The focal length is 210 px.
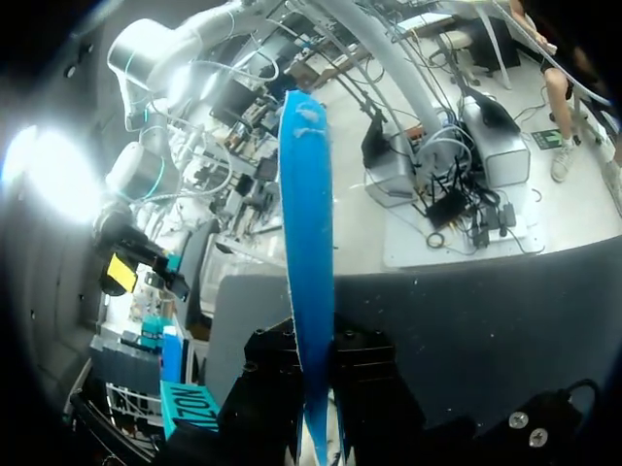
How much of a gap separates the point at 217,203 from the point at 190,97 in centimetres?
378.1

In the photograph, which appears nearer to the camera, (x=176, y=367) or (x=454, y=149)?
(x=454, y=149)

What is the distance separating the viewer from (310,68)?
2.826 m

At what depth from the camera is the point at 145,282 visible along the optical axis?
4.092 metres

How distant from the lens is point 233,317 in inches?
17.89

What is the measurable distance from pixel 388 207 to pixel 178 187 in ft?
3.049

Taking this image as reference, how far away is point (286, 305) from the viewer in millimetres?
328

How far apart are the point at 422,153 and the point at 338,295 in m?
0.720

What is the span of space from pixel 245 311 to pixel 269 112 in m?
2.120

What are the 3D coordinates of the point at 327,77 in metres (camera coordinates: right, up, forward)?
(0.050, 0.816, 0.795)

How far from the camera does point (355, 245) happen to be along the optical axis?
123.3 centimetres

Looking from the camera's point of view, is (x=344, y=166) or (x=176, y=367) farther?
(x=344, y=166)

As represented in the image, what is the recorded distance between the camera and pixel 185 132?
142.7cm

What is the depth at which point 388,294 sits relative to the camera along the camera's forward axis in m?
0.211

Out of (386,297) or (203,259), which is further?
(203,259)

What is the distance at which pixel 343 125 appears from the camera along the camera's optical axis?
1927 mm

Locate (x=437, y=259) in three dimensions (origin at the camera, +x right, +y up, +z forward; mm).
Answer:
(510, -86, 760)
